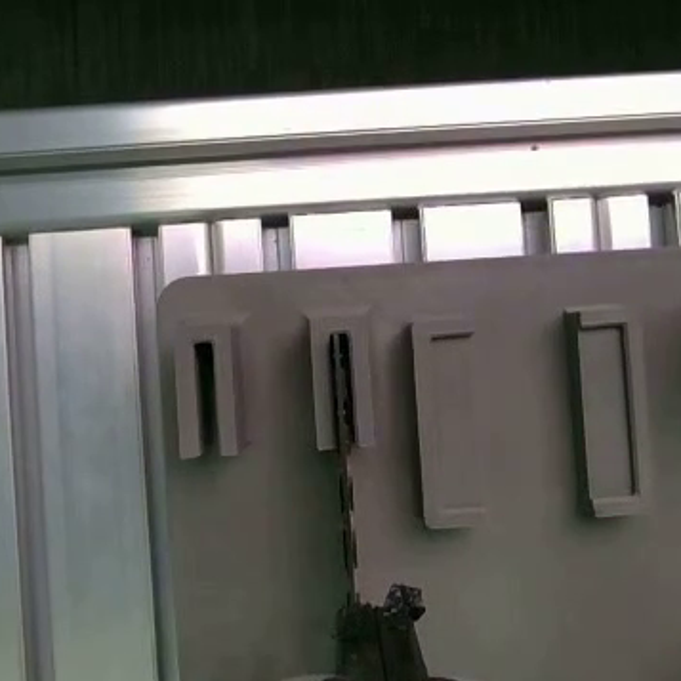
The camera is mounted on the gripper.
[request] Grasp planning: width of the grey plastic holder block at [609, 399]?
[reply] 20 mm
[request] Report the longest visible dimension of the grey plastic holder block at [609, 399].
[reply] 58 mm
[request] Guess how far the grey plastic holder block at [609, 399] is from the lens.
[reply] 214 mm
